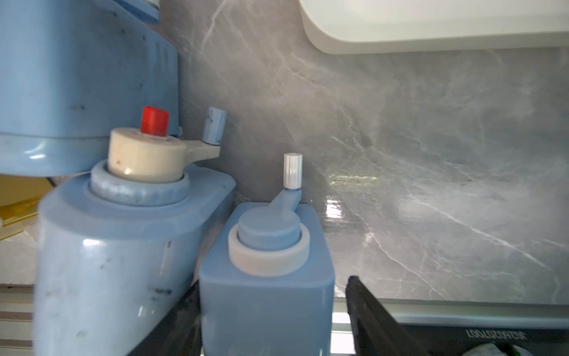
measured depth of the light blue sharpener @ (264, 246) (inches) ... 3
est. distance the spot at (131, 60) to the light blue sharpener @ (264, 246) (inches) ... 4
the spot at (157, 171) depth from viewpoint (inches) ... 3
shallower of the spot at (385, 294) and the spot at (158, 44) ... spot at (158, 44)
depth at the spot at (415, 45) (inches) ... 5
distance from camera to the spot at (131, 60) (inches) ... 4
the spot at (273, 62) distance from viewpoint (inches) ... 5
